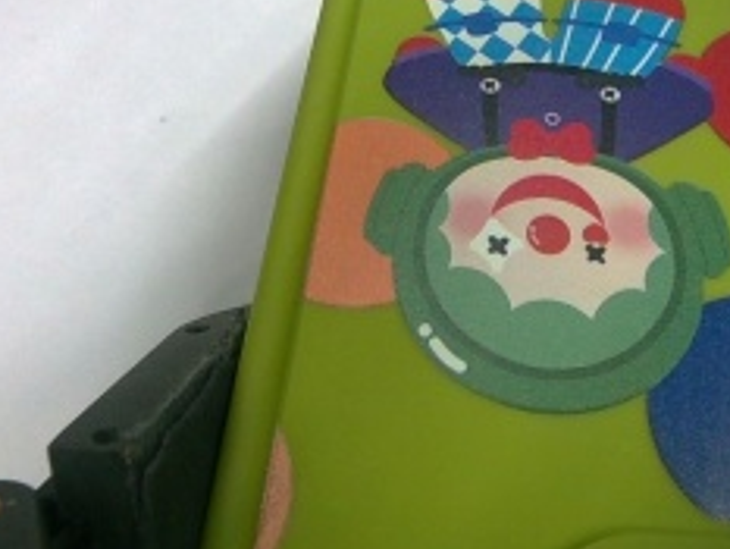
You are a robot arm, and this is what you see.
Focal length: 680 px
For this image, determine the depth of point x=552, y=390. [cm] 7.0 centimetres
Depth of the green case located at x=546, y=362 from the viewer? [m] 0.072 metres
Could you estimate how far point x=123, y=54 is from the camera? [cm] 18.3 centimetres
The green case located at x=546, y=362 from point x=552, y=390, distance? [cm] 0.3 centimetres
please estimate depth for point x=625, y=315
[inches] 2.9 inches
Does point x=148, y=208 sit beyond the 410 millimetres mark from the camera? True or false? False
